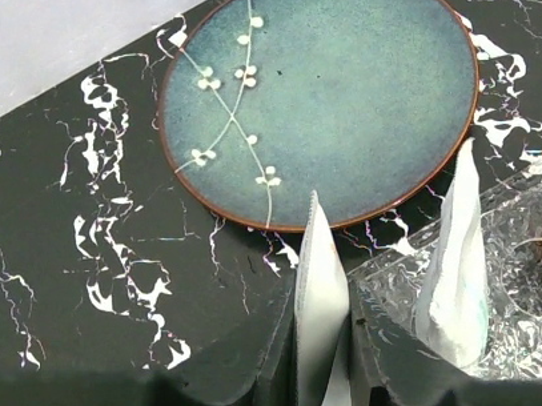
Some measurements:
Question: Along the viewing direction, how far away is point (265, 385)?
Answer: 76 millimeters from the camera.

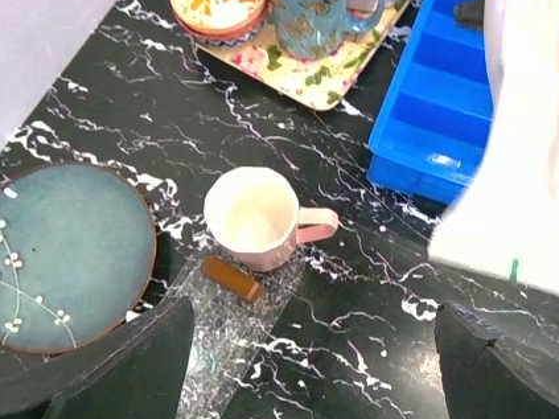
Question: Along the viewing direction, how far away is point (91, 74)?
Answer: 672 millimeters from the camera.

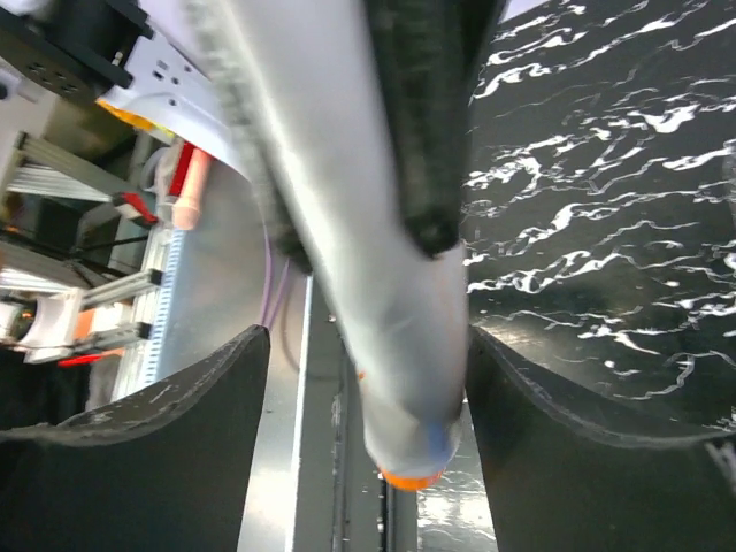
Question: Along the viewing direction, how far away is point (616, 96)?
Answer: 487 millimeters from the camera.

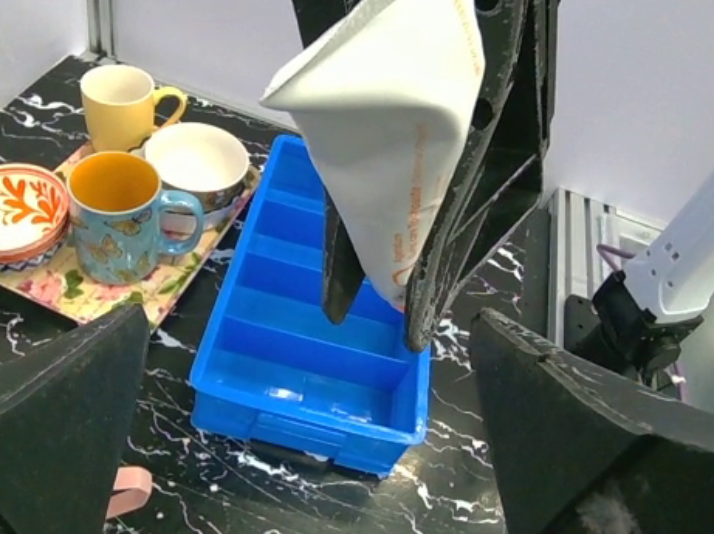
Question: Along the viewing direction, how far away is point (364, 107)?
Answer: 119 millimeters from the camera.

